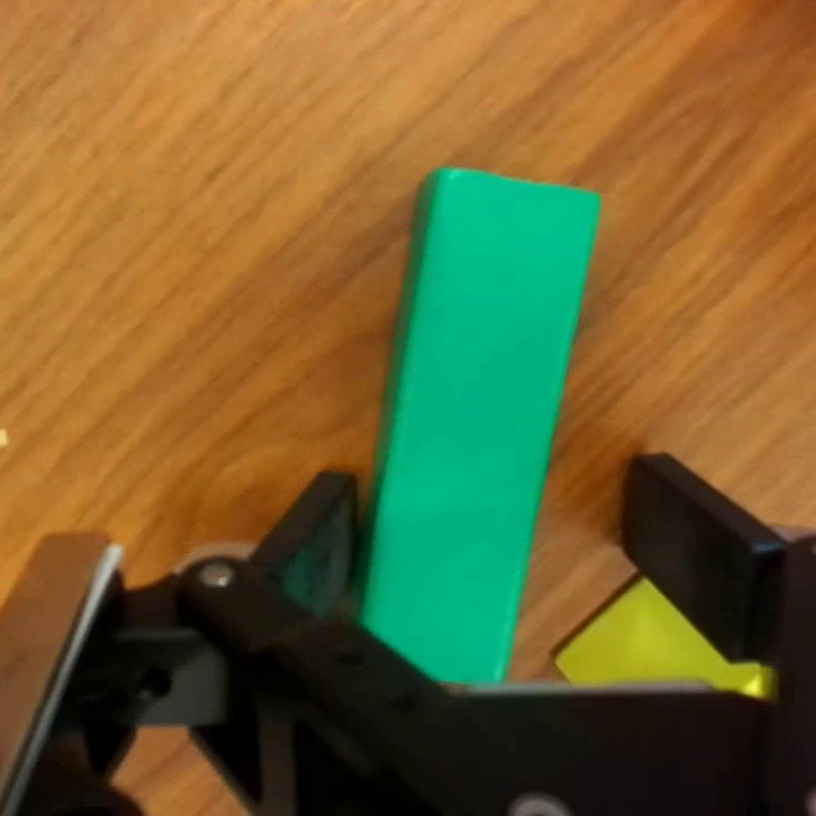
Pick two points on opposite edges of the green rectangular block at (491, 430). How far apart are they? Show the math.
True span ≈ 3.3 cm
Edges: (383, 409), (551, 443)
Span in the image = sqrt((551 - 383)^2 + (443 - 409)^2) = 171 px
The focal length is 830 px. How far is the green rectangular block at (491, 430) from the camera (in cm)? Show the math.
Depth = focal length * true span / span in the image = 830 * 3.3 / 171 = 16.0 cm
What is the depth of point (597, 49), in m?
0.165
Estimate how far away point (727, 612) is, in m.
0.135
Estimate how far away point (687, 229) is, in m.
0.174
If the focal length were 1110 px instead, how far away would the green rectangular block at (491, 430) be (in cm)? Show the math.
Depth = focal length * true span / span in the image = 1110 * 3.3 / 171 = 21.4 cm
